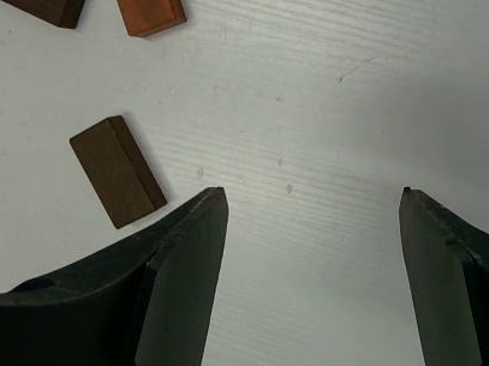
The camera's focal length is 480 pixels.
Input: If the items were numbered upward starting from the bottom of the picture, which of the red cube near (149, 1) or the dark cuboid gets the larger number?
Output: the red cube
Input: If someone looks at this photo as it is, which side, right or left, should they search for the dark cuboid?
Output: left
